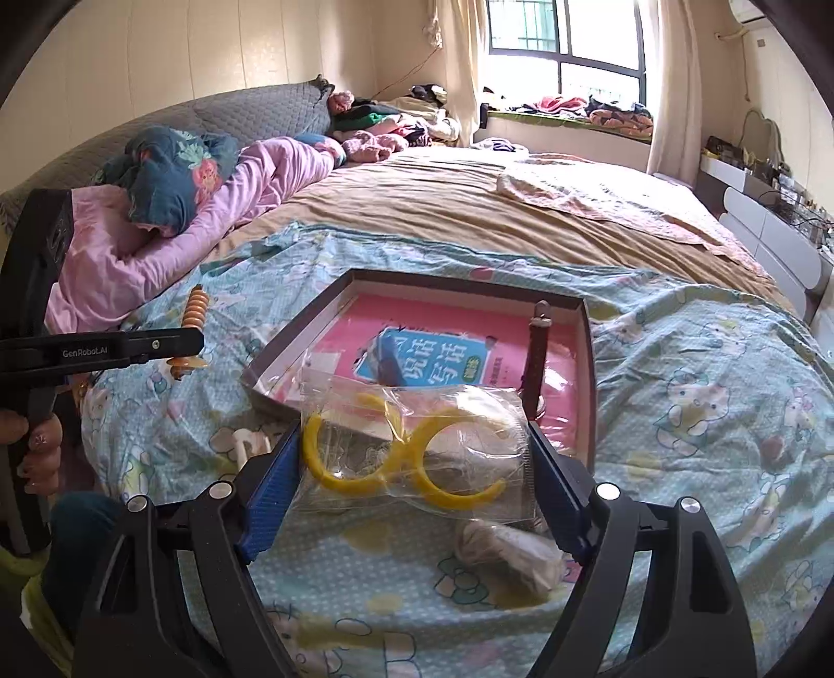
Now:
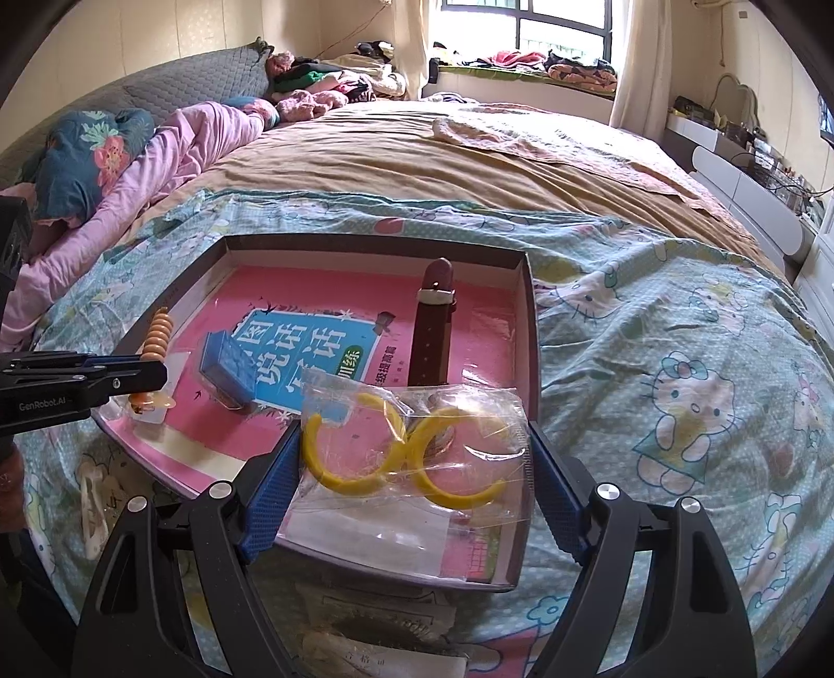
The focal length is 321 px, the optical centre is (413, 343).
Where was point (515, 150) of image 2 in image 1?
[568, 207]
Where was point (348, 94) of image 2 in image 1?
[407, 138]
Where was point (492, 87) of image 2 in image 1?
[538, 133]
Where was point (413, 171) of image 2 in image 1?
[487, 225]
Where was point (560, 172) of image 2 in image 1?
[605, 228]
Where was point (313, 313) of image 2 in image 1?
[438, 333]
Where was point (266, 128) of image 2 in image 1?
[335, 167]
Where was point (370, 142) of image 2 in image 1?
[442, 193]
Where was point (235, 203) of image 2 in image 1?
[333, 238]
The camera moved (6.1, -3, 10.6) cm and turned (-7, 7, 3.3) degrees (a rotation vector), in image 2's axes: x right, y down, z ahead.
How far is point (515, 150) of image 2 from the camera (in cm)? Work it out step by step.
Same point in image 1: (568, 207)
Lens distortion: too large to triangulate
Estimated depth ≈ 54.0 cm
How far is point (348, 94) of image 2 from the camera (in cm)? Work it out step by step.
Same point in image 1: (407, 138)
Lens distortion: too large to triangulate
Estimated depth ≈ 145.1 cm
